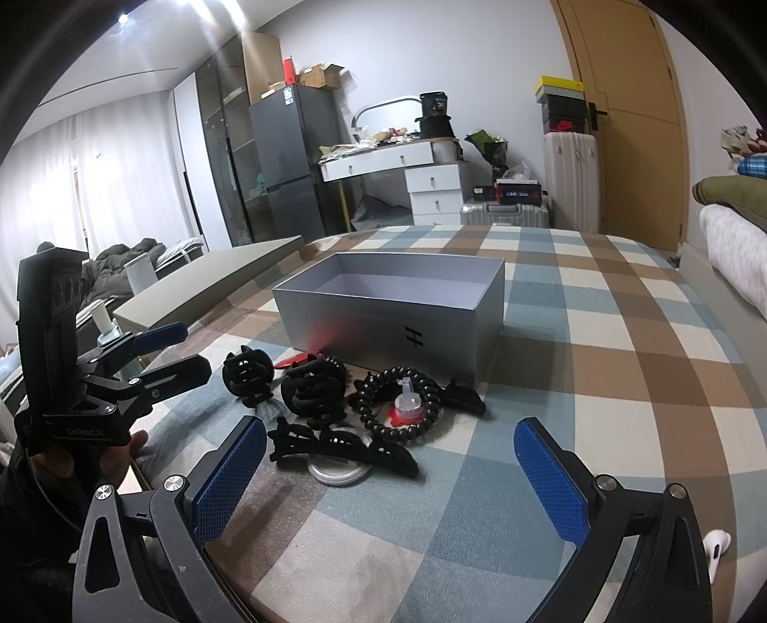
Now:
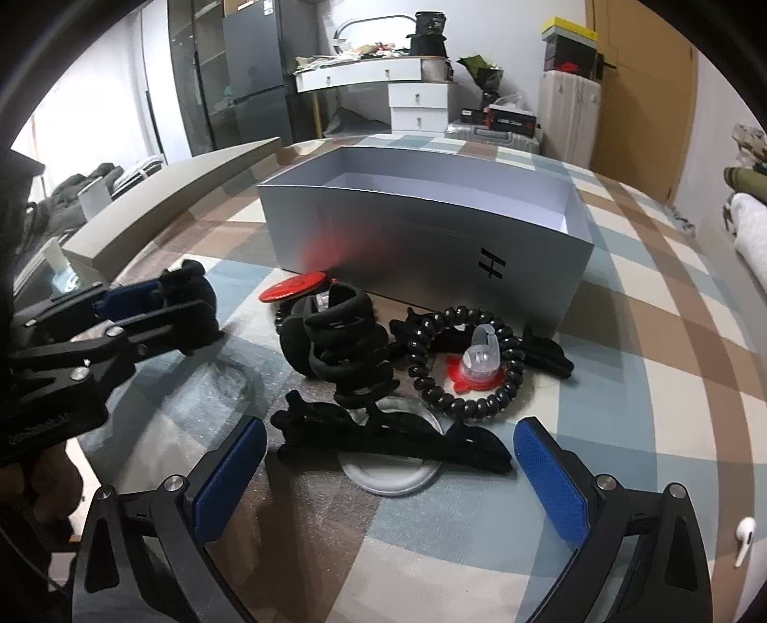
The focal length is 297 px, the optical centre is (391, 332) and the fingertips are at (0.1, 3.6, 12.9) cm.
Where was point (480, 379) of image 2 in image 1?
[407, 416]
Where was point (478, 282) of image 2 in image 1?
[411, 350]
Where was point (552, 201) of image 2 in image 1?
[484, 280]
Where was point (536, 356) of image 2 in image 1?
[454, 400]
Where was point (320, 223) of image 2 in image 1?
[313, 316]
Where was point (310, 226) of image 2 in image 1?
[307, 319]
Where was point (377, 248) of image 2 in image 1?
[347, 333]
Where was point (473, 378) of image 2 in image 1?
[402, 415]
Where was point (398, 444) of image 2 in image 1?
[337, 448]
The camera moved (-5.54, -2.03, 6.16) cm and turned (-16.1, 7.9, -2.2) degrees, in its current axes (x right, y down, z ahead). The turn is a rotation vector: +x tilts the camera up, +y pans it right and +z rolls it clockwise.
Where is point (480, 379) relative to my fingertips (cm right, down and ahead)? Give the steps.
Same point in image 1: (407, 416)
Lens distortion: small
Without the rotation = (407, 416) rotated by (16.1, -7.9, 2.2) degrees = (364, 330)
Parallax in x = 364 - 480 = -116 px
Pixels from centre = 364 - 391 = -27 px
Depth = (focal length * move right - pixels from centre * move ahead) / parallax = (297 * (-5.54) - (-27) * 6.16) / (-116) = (-1645.38 - (-166.32)) / (-116) = -1479.06 / (-116) = 12.8 cm
Right of the camera: about 4.0 cm
Down from the camera: about 2.1 cm
From the fingertips = (right, down, depth) - fingertips = (4.0, 2.1, 12.8) - (0.1, 3.6, 12.9) = (3.9, -1.5, -0.1) cm
Between the fingers? maybe
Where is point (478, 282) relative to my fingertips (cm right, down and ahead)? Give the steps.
Same point in image 1: (411, 350)
Lens distortion: small
Without the rotation = (411, 350) rotated by (16.1, -7.9, 2.2) degrees = (371, 265)
Parallax in x = 371 - 478 = -107 px
Pixels from centre = 371 - 391 = -20 px
Depth = (focal length * move right - pixels from centre * move ahead) / parallax = (297 * (-5.54) - (-20) * 6.16) / (-107) = (-1645.38 - (-123.2)) / (-107) = -1522.18 / (-107) = 14.2 cm
Right of the camera: about 4.4 cm
Down from the camera: about -2.6 cm
From the fingertips = (right, down, depth) - fingertips = (4.4, -2.6, 14.2) - (0.1, 3.6, 12.9) = (4.3, -6.2, 1.3) cm
Between the fingers? no
